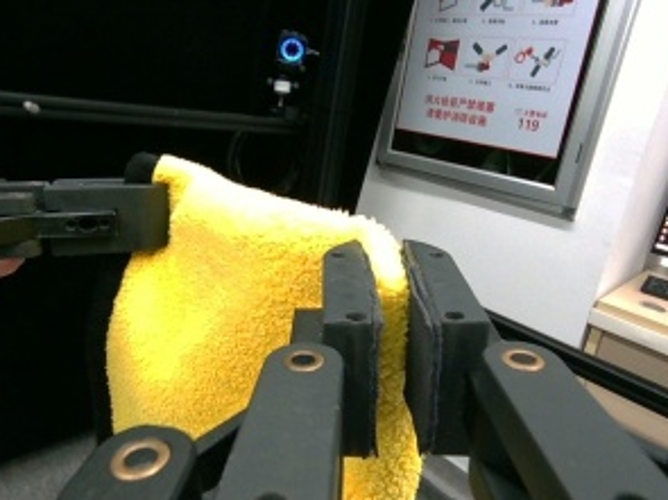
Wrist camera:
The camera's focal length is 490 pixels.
From the viewpoint of this photo, pixel (216, 329) is 0.162 metres away.
Of pixel (127, 315) and pixel (628, 55), the more distant from the viewpoint is pixel (628, 55).
Measured in 3D, the distance from pixel (48, 39) to pixel (277, 498) is 1.132 metres.
The direct distance between pixel (424, 26) and pixel (309, 39) works out to 0.349 metres.
The range from the camera to pixel (309, 39) is 1.316 metres.
